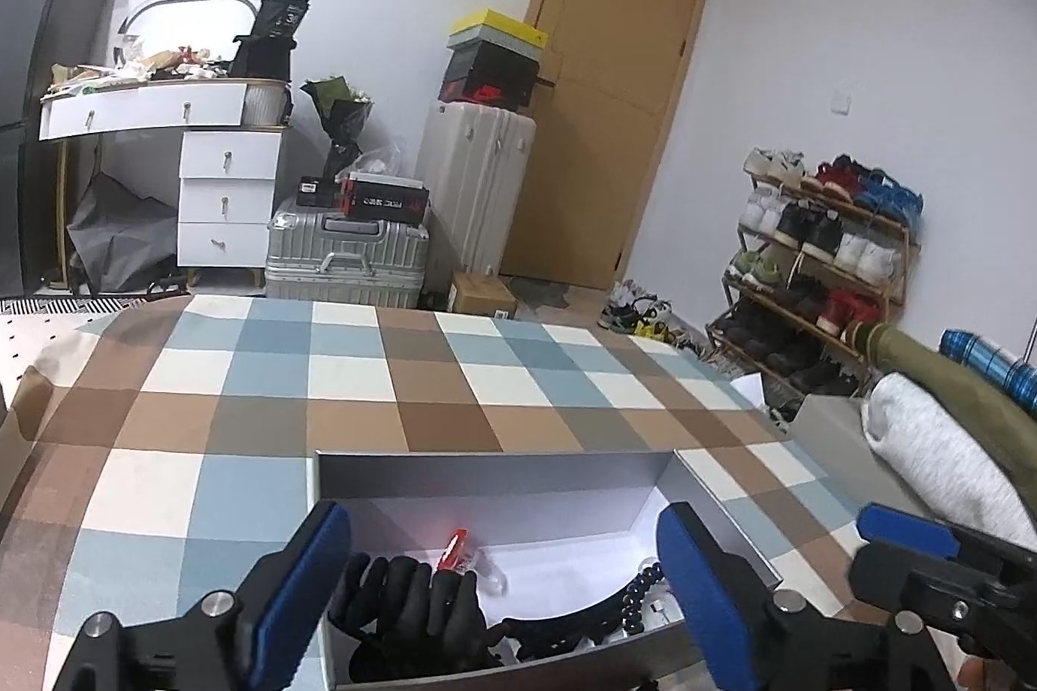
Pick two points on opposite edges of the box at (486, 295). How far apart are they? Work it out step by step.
Actual size ~ 21.1 cm
Edge pixels: (449, 291), (516, 299)
Size in pixels = sqrt((516 - 449)**2 + (299 - 291)**2) = 67 px
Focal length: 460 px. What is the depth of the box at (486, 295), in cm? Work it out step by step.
Distance from the camera = focal length * actual size / size in pixels = 460 * 21.1 / 67 = 144.9 cm
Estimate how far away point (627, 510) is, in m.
0.25
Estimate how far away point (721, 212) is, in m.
1.82
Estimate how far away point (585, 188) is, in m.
2.10
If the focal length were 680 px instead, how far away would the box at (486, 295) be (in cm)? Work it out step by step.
Distance from the camera = focal length * actual size / size in pixels = 680 * 21.1 / 67 = 214.1 cm
